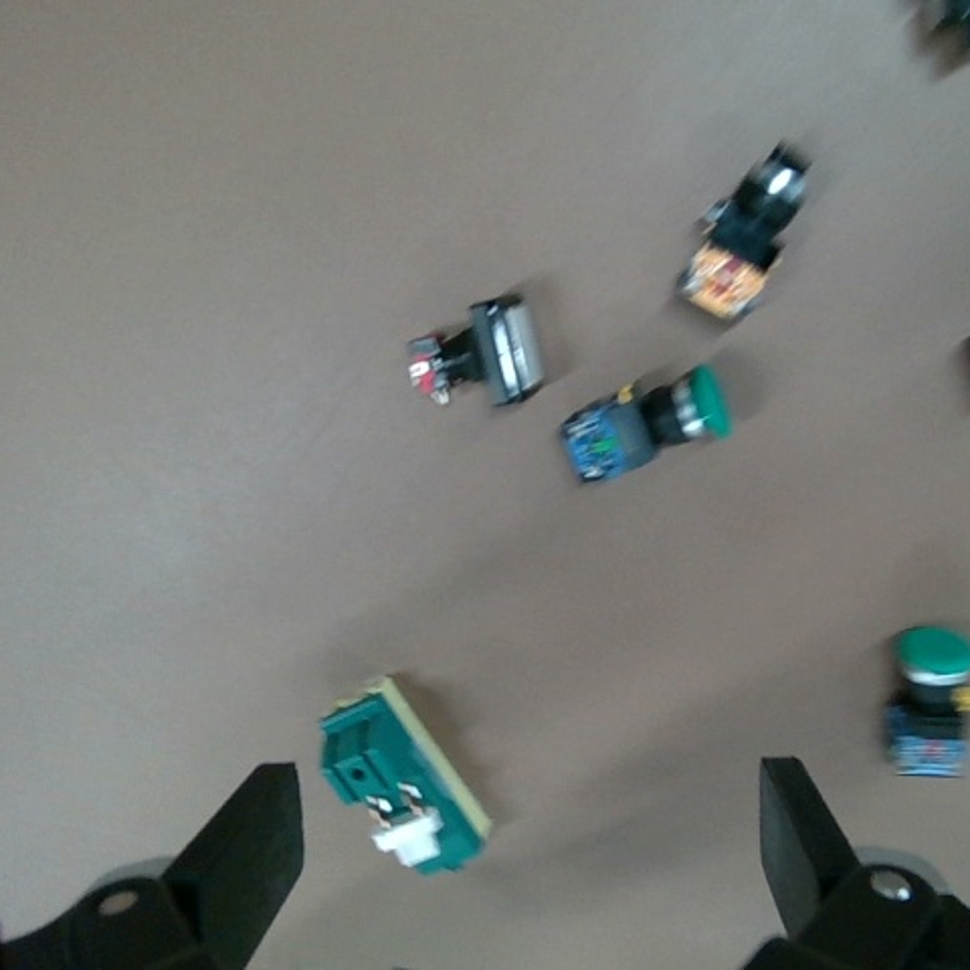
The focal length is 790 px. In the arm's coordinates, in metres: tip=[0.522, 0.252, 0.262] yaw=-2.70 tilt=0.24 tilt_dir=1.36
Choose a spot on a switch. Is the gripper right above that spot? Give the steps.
Switch: pixel (407, 777)
Where the gripper would land: (623, 470)
Gap right in the image ~ -0.122 m
Gap up in the image ~ -0.183 m
Image right, in the arm's axes = (cos(yaw), sin(yaw)) = (cos(-2.70), sin(-2.70)) = (-0.904, -0.427)
Image up, in the arm's axes = (-sin(yaw), cos(yaw)) = (0.427, -0.904)
Move = gap right * image right + gap up * image up = -0.122 * (-0.904, -0.427) + (-0.183) * (0.427, -0.904) = (0.032, 0.218) m
New position = tip + move = (0.522, 0.252) + (0.032, 0.218) = (0.554, 0.470) m
Distance to move = sqrt(0.032**2 + 0.218**2) = 0.220 m
Lined up (within 0.02 m)? 0.220 >= 0.02, so no
